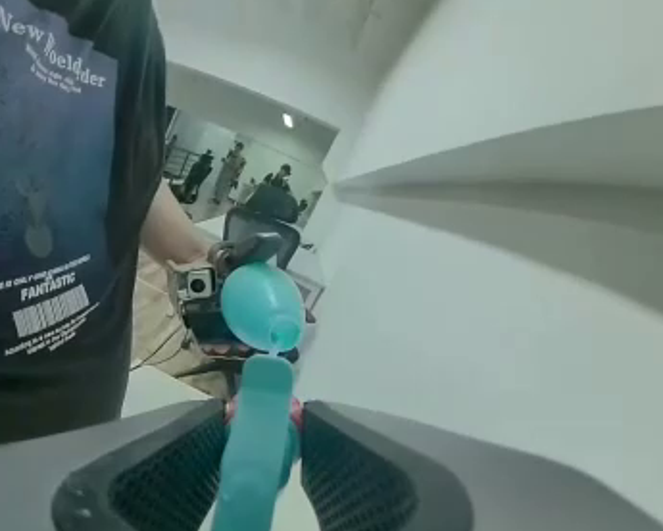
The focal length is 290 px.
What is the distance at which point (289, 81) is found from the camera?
2965 millimetres

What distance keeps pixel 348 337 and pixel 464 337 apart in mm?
616

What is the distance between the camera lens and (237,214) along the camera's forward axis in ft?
4.972

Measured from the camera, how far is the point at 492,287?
57.4 cm

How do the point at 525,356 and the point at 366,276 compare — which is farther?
the point at 366,276

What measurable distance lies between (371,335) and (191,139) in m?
5.607

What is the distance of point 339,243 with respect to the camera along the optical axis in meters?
2.162

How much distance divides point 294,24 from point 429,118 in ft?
10.304

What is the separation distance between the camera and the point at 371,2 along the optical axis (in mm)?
2062

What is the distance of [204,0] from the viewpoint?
2.592 m

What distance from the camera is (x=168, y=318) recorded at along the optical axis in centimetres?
188.3

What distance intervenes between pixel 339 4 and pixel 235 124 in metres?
3.680

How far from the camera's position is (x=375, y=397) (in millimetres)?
759

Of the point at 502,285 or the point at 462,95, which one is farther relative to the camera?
the point at 462,95

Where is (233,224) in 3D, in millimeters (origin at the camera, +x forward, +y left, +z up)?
(1508, 528, 229)

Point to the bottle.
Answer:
[264, 308]

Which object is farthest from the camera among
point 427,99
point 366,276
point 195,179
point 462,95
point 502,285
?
point 195,179

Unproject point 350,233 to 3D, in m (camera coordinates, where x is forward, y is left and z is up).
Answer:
(1.963, -0.131, 0.212)
